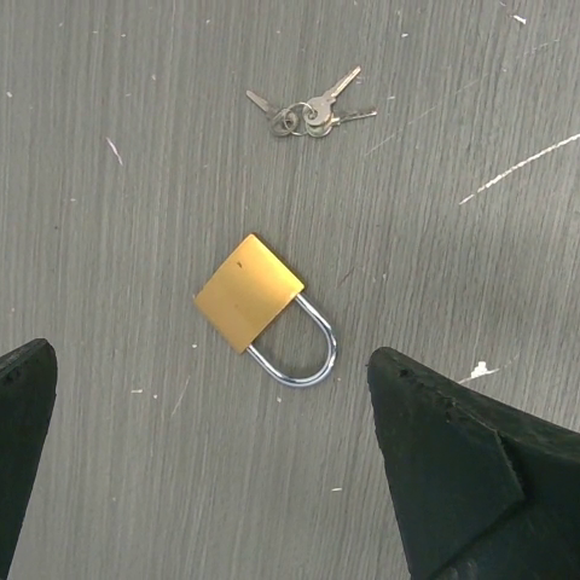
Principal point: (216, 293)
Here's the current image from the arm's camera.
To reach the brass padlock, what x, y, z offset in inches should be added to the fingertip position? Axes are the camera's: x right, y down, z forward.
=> (1.0, -0.9, 7.5)
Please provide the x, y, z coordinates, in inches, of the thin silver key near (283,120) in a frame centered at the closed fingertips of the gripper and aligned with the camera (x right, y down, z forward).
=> (1.8, -5.1, 7.3)
